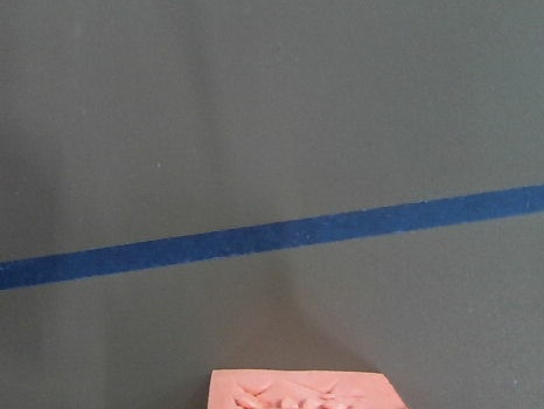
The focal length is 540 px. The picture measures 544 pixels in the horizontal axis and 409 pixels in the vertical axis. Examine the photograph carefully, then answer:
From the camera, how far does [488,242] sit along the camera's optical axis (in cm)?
19.7

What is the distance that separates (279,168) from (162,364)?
0.264 ft

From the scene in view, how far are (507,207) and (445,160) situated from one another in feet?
0.091

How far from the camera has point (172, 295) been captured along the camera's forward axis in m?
0.191

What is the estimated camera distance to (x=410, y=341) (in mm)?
198

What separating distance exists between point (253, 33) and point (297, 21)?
16 millimetres

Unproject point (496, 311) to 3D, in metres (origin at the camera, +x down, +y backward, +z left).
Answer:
(0.038, -0.200, -0.080)

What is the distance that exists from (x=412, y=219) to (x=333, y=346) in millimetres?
53

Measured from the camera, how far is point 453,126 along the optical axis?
0.194 meters

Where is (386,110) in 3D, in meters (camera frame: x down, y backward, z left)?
(-0.033, -0.191, -0.040)

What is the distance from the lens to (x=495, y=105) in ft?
0.637

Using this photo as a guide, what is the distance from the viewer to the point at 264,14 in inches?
7.33

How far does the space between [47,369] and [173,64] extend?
0.116 m

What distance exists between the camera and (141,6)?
183 mm

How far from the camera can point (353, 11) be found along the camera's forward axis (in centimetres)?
18.8

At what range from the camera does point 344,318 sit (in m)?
0.196

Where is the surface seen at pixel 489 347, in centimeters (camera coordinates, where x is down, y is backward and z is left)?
(5.1, -20.0, -7.8)

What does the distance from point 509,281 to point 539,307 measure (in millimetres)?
15
